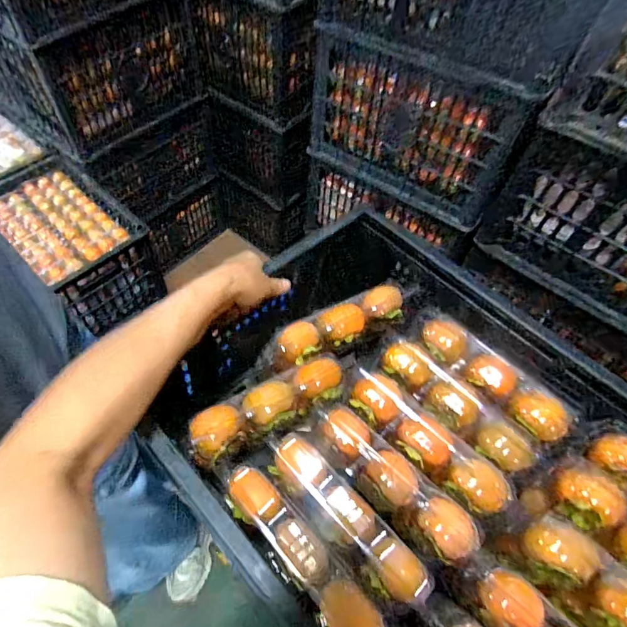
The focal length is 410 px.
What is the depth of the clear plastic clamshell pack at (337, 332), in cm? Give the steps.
Endpoints: (270, 356), (404, 299)
True size: about 18.4 cm
Size in pixels = sqrt((404 - 270)^2 + (356 - 299)^2) = 146 px
Distance from the camera = focal length * true size / size in pixels = 410 * 18.4 / 146 = 51.7 cm
